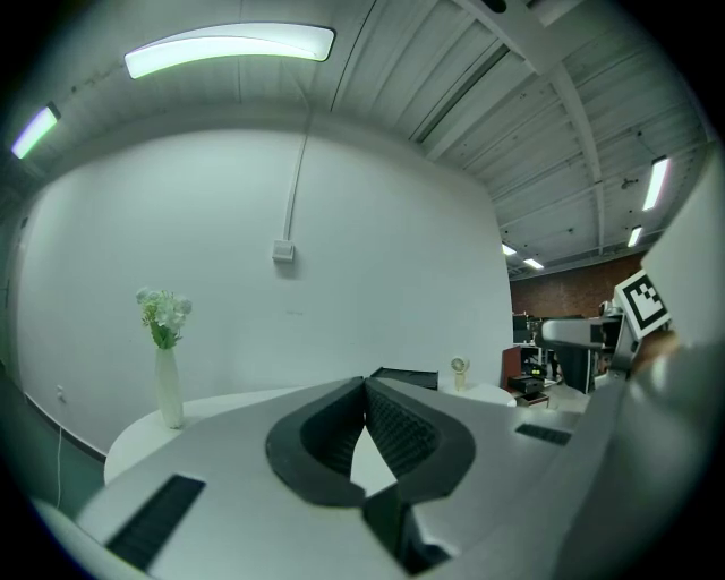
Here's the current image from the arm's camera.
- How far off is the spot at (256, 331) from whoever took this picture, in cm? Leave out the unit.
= 63.3
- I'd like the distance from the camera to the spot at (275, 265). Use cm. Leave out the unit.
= 69.6
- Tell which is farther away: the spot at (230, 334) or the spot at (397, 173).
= spot at (397, 173)
